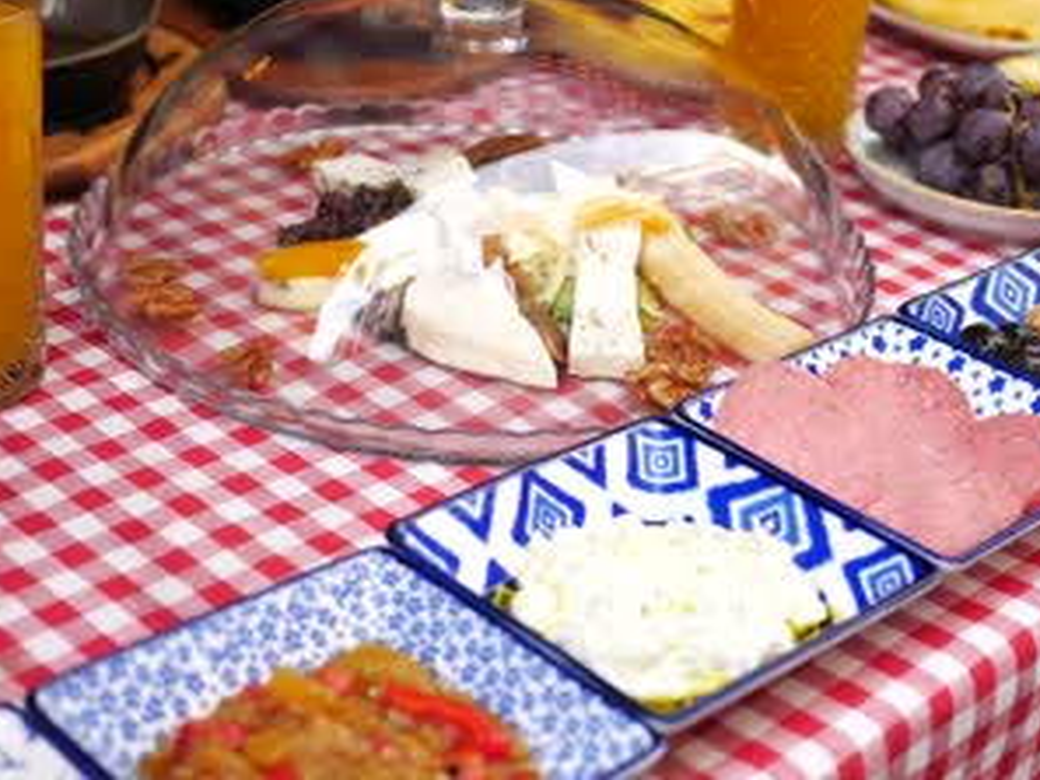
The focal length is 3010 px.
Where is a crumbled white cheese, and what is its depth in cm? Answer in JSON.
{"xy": [667, 603], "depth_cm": 94.3}
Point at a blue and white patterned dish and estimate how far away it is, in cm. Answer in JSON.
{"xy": [663, 491], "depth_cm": 101.2}
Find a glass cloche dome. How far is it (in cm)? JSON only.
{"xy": [463, 215], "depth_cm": 112.4}
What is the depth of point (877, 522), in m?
0.990
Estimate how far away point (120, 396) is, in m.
1.083
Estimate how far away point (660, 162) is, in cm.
120.3
